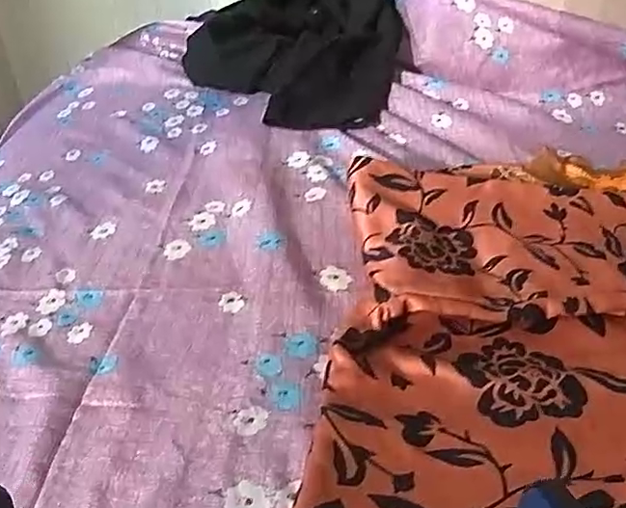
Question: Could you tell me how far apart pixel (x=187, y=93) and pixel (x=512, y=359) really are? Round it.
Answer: roughly 55 centimeters

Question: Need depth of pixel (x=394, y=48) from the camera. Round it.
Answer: roughly 70 centimeters

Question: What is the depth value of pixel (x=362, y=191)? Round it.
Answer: roughly 44 centimeters

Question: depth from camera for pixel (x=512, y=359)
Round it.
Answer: roughly 33 centimeters

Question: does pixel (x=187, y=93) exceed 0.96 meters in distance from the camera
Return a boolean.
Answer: false

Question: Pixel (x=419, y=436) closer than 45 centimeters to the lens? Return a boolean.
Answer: true

